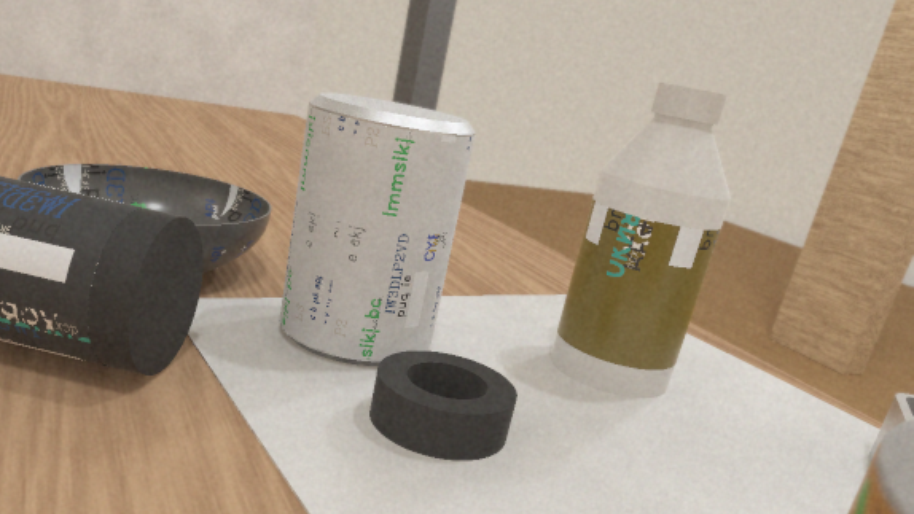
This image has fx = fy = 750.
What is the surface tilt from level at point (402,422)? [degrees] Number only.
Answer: 90
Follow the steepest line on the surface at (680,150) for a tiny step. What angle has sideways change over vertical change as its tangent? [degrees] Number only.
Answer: 32
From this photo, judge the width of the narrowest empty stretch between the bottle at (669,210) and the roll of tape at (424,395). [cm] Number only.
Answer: 7.1
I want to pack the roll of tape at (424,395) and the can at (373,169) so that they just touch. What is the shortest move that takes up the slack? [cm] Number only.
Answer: 2.1
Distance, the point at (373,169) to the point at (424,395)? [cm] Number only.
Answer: 9.5
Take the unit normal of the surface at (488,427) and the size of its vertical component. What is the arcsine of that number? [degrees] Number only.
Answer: 0
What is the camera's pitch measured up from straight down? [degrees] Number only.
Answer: 76
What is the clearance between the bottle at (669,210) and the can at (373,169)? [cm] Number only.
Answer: 6.4
